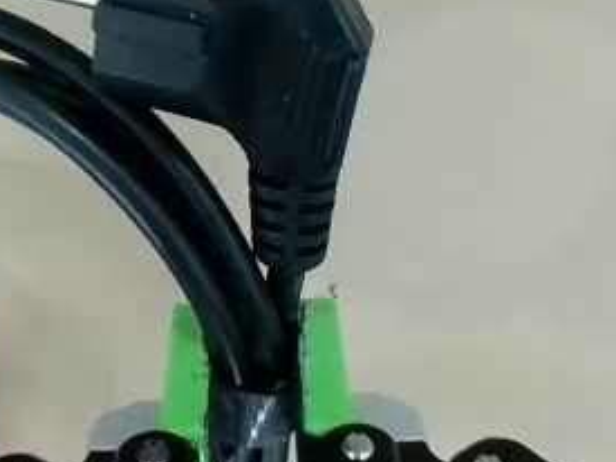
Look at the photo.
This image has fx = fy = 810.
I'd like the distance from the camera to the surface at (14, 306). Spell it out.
Three hundred fifty-two millimetres
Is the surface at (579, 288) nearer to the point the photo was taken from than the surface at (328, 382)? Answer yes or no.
No
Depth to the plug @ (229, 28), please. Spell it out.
One hundred nine millimetres
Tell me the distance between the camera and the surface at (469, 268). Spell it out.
Three hundred forty-one millimetres
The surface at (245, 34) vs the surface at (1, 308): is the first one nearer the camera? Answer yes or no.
Yes
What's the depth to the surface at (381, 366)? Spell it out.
Three hundred fifty-seven millimetres
